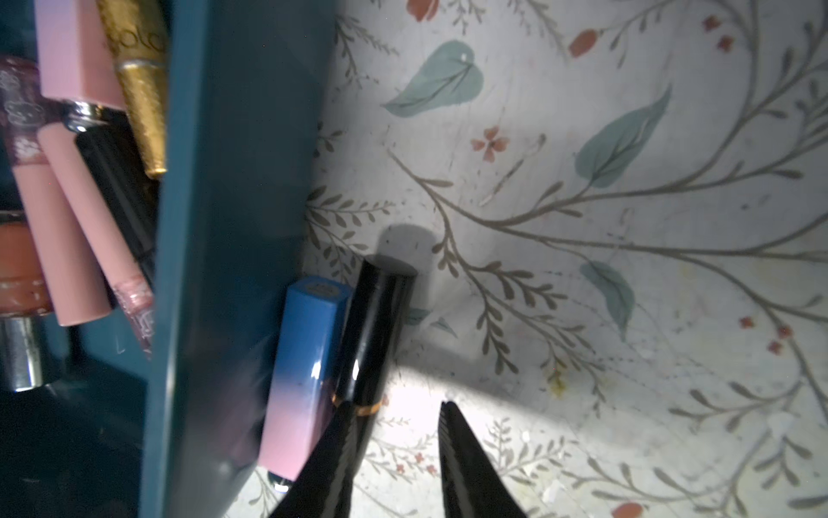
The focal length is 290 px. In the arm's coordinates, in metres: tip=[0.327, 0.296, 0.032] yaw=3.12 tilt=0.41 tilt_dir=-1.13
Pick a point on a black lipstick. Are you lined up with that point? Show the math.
Black lipstick: at (376, 323)
Spot straight below the gripper: (413, 383)
Offset right in the image ≈ -0.011 m
Offset up in the image ≈ 0.028 m
Image right, in the arm's axes = (cos(yaw), sin(yaw)) = (cos(3.12), sin(3.12)) = (-1.000, 0.022)
Image up, in the arm's axes = (-sin(yaw), cos(yaw)) = (-0.022, -1.000)
Move = offset right × image right + offset up × image up = -0.011 × (-1.000, 0.022) + 0.028 × (-0.022, -1.000) = (0.010, -0.028) m
New position = tip + move = (0.327, 0.296) + (0.010, -0.028) = (0.337, 0.268) m
Length of the move = √(0.010² + (-0.028)²) = 0.030 m
Lined up (within 0.02 m)? 0.030 ≥ 0.02, so no
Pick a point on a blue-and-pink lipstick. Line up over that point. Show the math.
Blue-and-pink lipstick: at (309, 358)
Spot straight below the gripper: (413, 383)
Offset right in the image ≈ -0.034 m
Offset up in the image ≈ 0.015 m
Image right, in the arm's axes = (cos(yaw), sin(yaw)) = (cos(3.12), sin(3.12)) = (-1.000, 0.022)
Image up, in the arm's axes = (-sin(yaw), cos(yaw)) = (-0.022, -1.000)
Move = offset right × image right + offset up × image up = -0.034 × (-1.000, 0.022) + 0.015 × (-0.022, -1.000) = (0.034, -0.016) m
New position = tip + move = (0.327, 0.296) + (0.034, -0.016) = (0.361, 0.280) m
Length of the move = √(0.034² + (-0.016)²) = 0.038 m
Lined up to begin with (within 0.02 m)? 0.038 ≥ 0.02, so no
